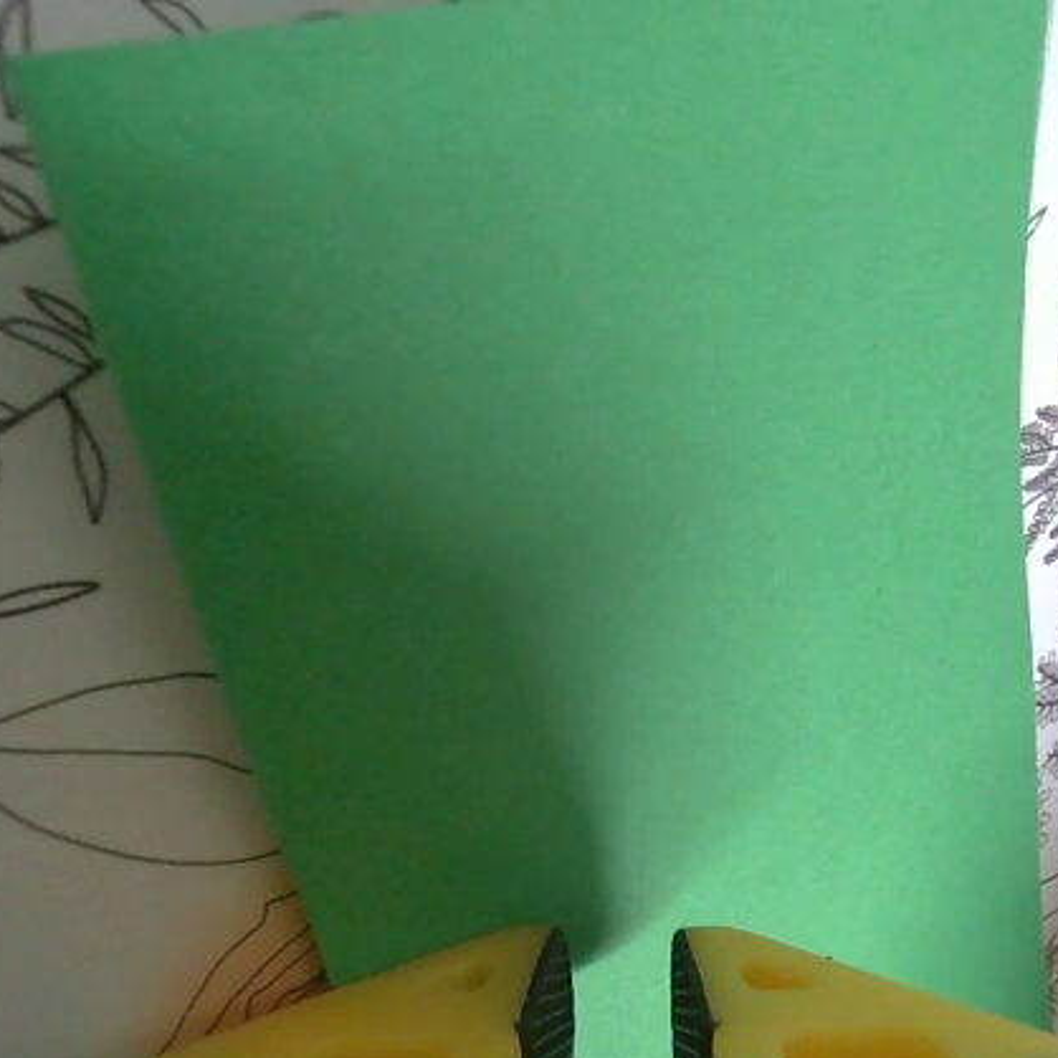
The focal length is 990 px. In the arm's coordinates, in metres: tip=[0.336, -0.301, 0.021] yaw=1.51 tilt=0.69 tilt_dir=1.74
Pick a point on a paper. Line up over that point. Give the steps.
Paper: at (591, 482)
Spot straight below the gripper: (593, 951)
Offset right in the image ≈ 0.000 m
Offset up in the image ≈ 0.046 m
Image right, in the arm's axes = (cos(yaw), sin(yaw)) = (cos(1.51), sin(1.51)) = (0.061, 0.998)
Image up, in the arm's axes = (-sin(yaw), cos(yaw)) = (-0.998, 0.061)
Move = offset right × image right + offset up × image up = 0.000 × (0.061, 0.998) + 0.046 × (-0.998, 0.061) = (-0.046, 0.003) m
New position = tip + move = (0.336, -0.301) + (-0.046, 0.003) = (0.290, -0.298) m
Length of the move = √((-0.046)² + 0.003²) = 0.046 m
Lined up before moving (within 0.02 m)? 0.046 ≥ 0.02, so no
